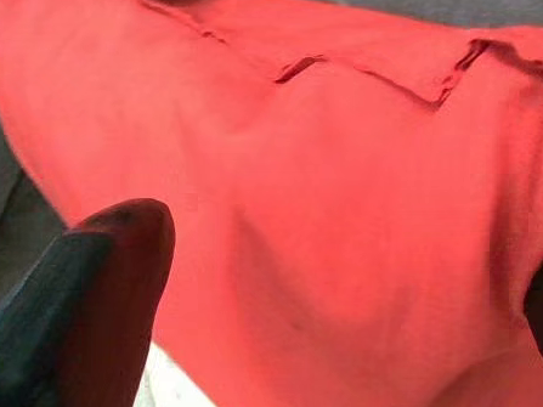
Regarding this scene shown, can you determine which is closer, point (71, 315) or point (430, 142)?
point (71, 315)

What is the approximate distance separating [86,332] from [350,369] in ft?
0.229

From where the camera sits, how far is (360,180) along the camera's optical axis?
0.351 feet

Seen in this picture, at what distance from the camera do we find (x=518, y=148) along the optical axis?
0.081 m

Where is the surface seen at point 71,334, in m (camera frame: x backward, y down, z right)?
(-0.063, 0.016, -0.025)

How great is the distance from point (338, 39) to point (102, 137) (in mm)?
106

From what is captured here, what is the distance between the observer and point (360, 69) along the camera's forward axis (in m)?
0.121

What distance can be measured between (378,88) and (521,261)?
52 mm

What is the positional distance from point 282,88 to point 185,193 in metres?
0.047

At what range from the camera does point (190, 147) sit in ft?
0.510

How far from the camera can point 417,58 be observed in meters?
0.106

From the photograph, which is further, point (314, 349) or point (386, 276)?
point (314, 349)

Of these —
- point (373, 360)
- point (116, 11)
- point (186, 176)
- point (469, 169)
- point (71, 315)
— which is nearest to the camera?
point (71, 315)

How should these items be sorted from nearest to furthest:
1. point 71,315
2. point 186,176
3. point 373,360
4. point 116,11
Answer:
point 71,315 → point 373,360 → point 186,176 → point 116,11

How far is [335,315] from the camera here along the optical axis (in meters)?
0.112

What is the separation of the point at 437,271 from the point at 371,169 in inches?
1.06

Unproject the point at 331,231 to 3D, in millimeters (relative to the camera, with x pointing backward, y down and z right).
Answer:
(-111, 6, 14)

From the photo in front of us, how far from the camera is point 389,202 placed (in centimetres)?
10.0

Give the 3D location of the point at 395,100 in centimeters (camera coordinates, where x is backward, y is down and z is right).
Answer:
(-10.7, -2.3, 2.8)

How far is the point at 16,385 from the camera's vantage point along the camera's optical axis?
5.8cm

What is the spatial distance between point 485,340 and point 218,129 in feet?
0.299

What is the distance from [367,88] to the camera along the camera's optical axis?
0.115 metres

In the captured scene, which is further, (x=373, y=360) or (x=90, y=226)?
(x=373, y=360)
